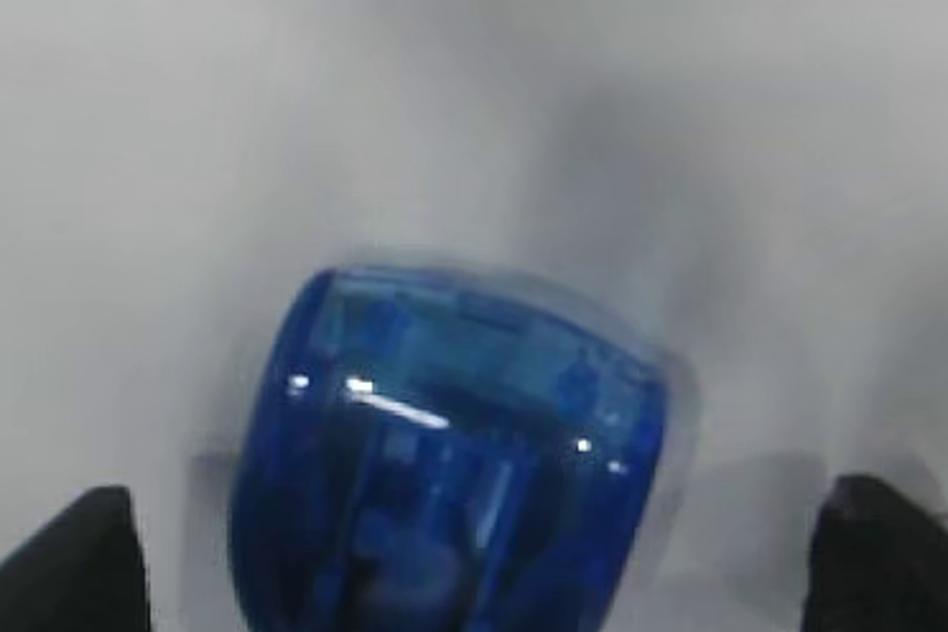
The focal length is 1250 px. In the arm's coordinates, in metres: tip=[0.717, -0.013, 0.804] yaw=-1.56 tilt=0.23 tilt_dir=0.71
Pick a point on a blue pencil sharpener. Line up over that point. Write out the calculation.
Blue pencil sharpener: pixel (452, 462)
Where the gripper would land: (470, 518)
Offset right in the picture ~ 0.000 m
Offset up in the picture ~ 0.010 m
Picture right, in the arm's axes = (cos(yaw), sin(yaw)) = (cos(-1.56), sin(-1.56)) = (0.011, -1.000)
Picture up, in the arm's axes = (-sin(yaw), cos(yaw)) = (1.000, 0.011)
Move = offset right * picture right + offset up * picture up = 0.000 * (0.011, -1.000) + 0.010 * (1.000, 0.011) = (0.010, 0.000) m
Target = tip + move = (0.717, -0.013) + (0.010, 0.000) = (0.727, -0.013) m
Length of the move = sqrt(0.010**2 + 0.000**2) = 0.010 m
Lined up already (within 0.02 m)? 0.010 < 0.02, so yes
